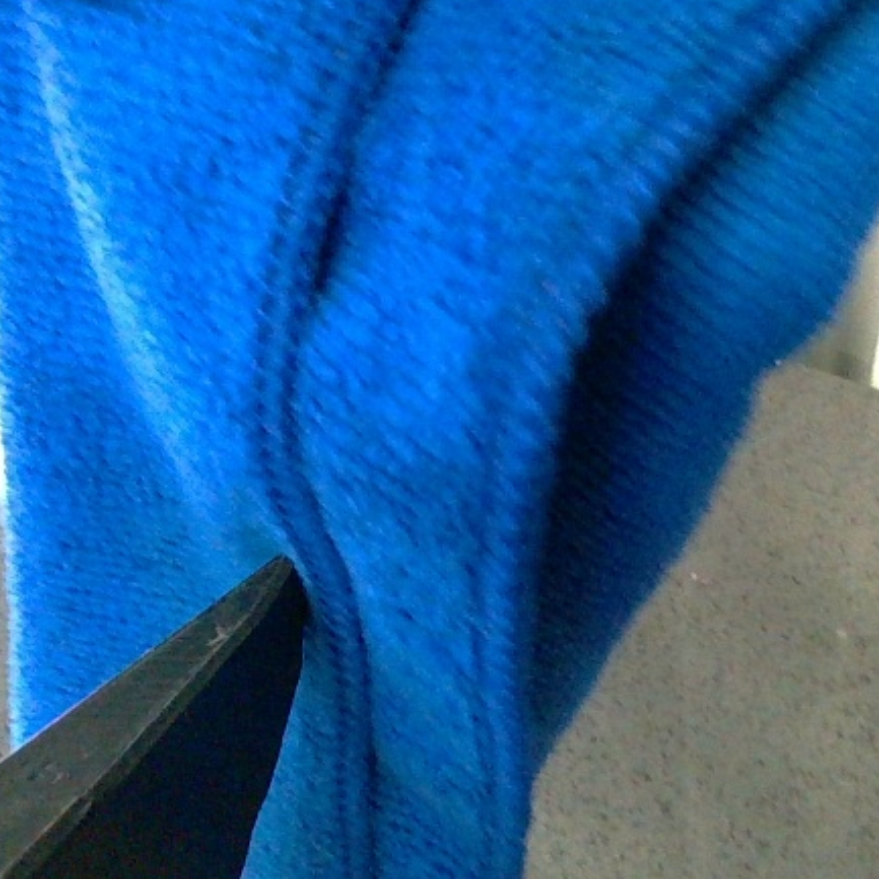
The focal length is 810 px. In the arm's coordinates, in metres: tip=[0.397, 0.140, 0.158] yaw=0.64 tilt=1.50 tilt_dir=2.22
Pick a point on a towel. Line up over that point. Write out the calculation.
Towel: pixel (419, 311)
Going straight down, the gripper lands at: (621, 583)
Gap right in the picture ≈ -0.015 m
Gap up in the picture ≈ -0.005 m, ignoring height (the point only appears above the landing spot because of the viewpoint)
Picture right, in the arm's axes = (cos(yaw), sin(yaw)) = (cos(0.64), sin(0.64)) = (0.802, 0.597)
Picture up, in the arm's axes = (-sin(yaw), cos(yaw)) = (-0.597, 0.802)
Move = gap right × picture right + gap up × picture up = -0.015 × (0.802, 0.597) + (-0.005) × (-0.597, 0.802) = (-0.009, -0.013) m
Goal = tip + move = (0.397, 0.140) + (-0.009, -0.013) = (0.388, 0.127) m
Distance to move = √((-0.009)² + (-0.013)²) = 0.016 m
Already lined up (within 0.02 m)? 0.016 < 0.02, so yes
